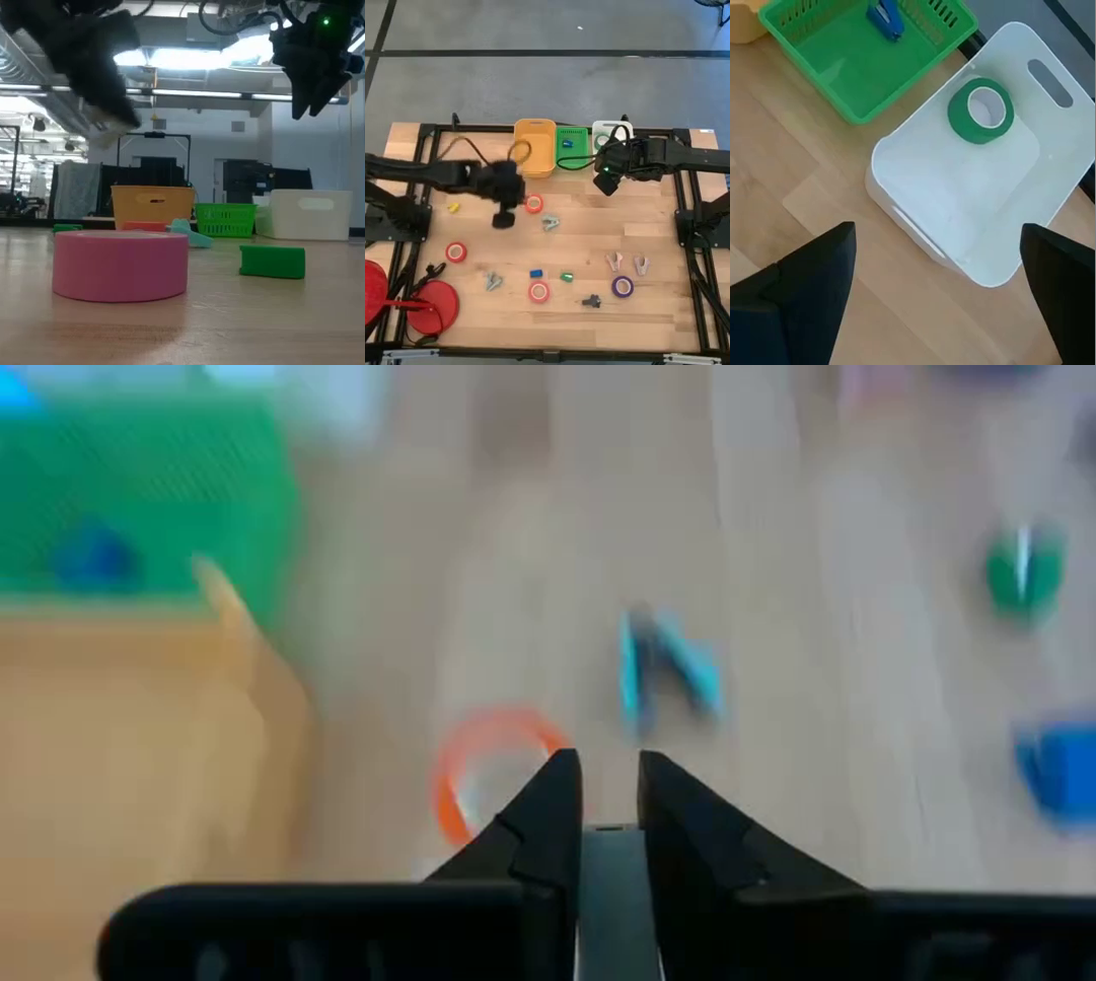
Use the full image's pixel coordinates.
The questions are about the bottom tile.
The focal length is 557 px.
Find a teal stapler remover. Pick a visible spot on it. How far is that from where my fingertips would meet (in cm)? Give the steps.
Where the fingertips would meet: pixel (605, 775), depth ≈ 11.0 cm
Teal stapler remover: pixel (636, 674), depth ≈ 26.5 cm
Forward = object depth − fingertip depth = 26.5 − 11.0 = 15.5 cm
Right of the fingertips ≈ 2.9 cm
Down from the fingertips ≈ -2.1 cm
Total distance = √(forward² + right² + down²) = √(15.5² + 2.9² + (-2.1)²) = 15.9 cm
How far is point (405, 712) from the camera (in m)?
0.271
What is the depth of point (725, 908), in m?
0.061
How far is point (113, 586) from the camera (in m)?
0.292
